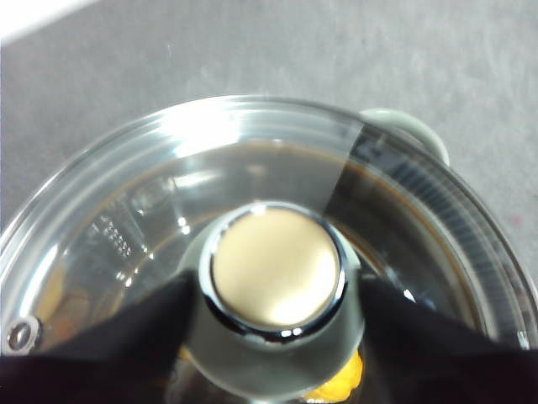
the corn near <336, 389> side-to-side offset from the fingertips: 34 mm to the right
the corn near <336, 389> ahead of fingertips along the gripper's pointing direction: 46 mm
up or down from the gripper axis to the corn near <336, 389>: down
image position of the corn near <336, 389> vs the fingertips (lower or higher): lower
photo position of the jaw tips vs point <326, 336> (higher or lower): higher
